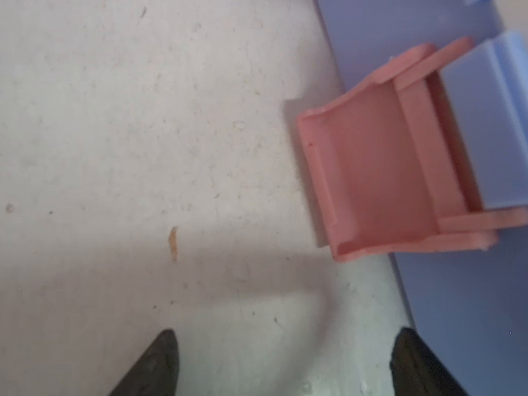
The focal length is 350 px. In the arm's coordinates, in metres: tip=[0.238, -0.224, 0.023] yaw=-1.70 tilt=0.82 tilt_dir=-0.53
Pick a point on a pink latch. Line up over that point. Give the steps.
Pink latch: pixel (375, 172)
Where the gripper would land: (262, 344)
Error right in the image ≈ 0.027 m
Error up in the image ≈ 0.047 m
Image right, in the arm's axes = (cos(yaw), sin(yaw)) = (cos(-1.70), sin(-1.70)) = (-0.129, -0.992)
Image up, in the arm's axes = (-sin(yaw), cos(yaw)) = (0.992, -0.129)
Move = error right × image right + error up × image up = 0.027 × (-0.129, -0.992) + 0.047 × (0.992, -0.129) = (0.043, -0.033) m
Goal = tip + move = (0.238, -0.224) + (0.043, -0.033) = (0.281, -0.257) m
Length of the move = √(0.043² + (-0.033)²) = 0.054 m
Lined up before moving (within 0.02 m)? 0.054 ≥ 0.02, so no
